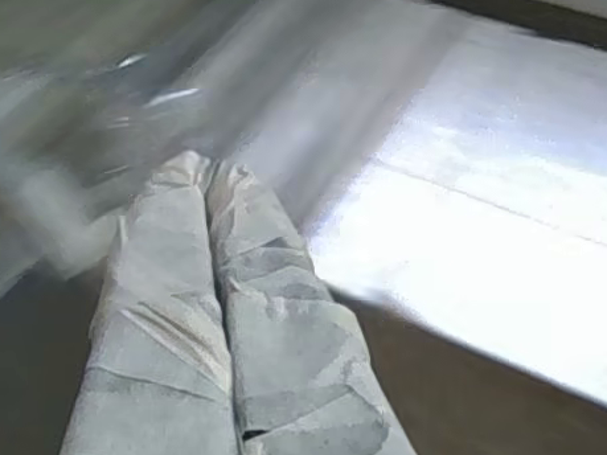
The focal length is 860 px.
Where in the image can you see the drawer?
(21, 54)

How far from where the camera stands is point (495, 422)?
53.93 inches

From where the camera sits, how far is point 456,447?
1327mm

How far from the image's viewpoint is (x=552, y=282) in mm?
1558

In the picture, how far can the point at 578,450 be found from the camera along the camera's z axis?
4.486 feet
